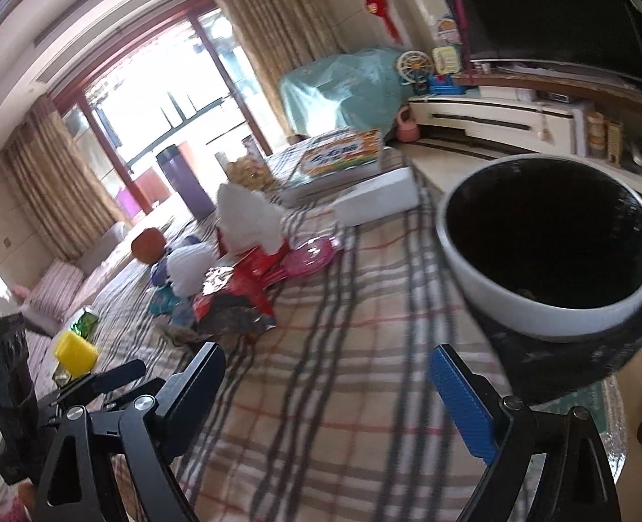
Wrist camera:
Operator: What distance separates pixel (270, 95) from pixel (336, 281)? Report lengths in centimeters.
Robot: 251.0 cm.
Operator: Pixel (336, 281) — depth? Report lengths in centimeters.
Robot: 23.9 cm.
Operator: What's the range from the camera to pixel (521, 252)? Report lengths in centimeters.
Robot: 25.3 cm.
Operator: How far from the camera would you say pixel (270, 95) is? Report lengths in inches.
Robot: 85.6 in.
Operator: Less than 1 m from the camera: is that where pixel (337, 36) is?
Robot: No.
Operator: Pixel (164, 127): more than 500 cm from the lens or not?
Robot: No.
